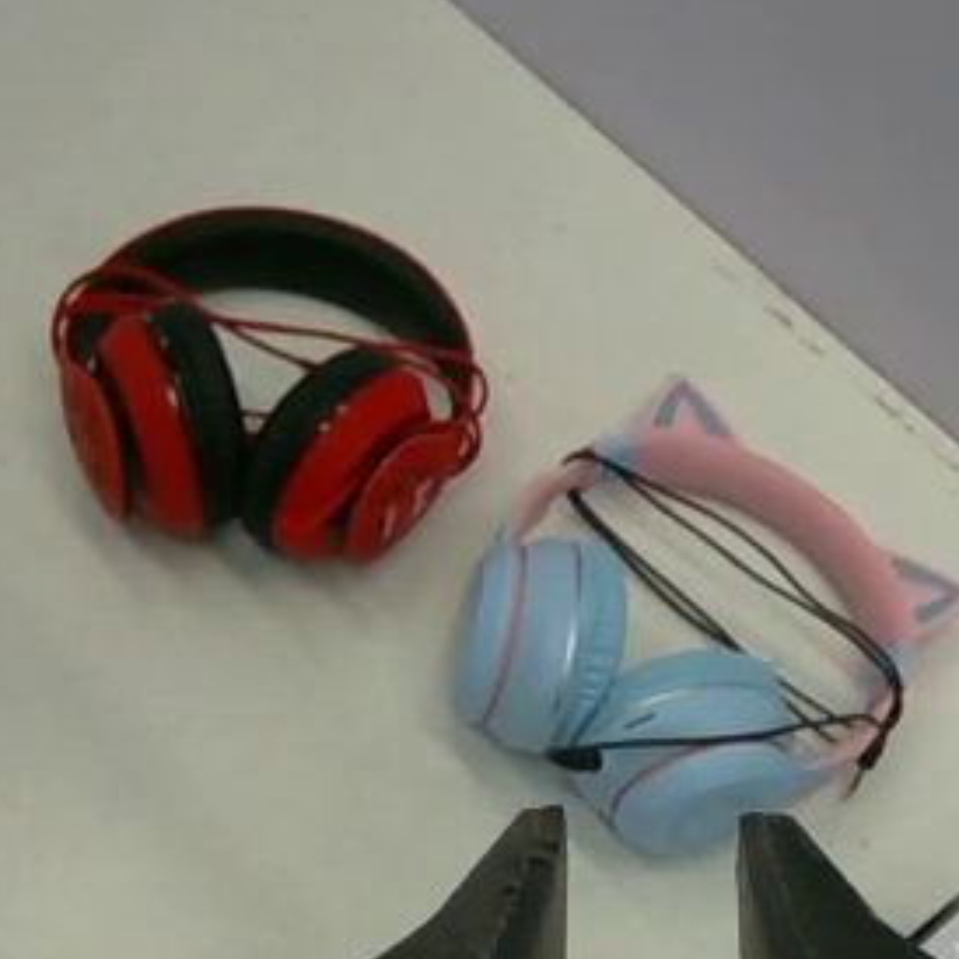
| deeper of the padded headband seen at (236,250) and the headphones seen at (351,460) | The padded headband |
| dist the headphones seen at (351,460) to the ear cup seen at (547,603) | 9 centimeters |
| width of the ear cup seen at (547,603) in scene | 6 centimeters |
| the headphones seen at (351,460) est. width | 17 centimeters |
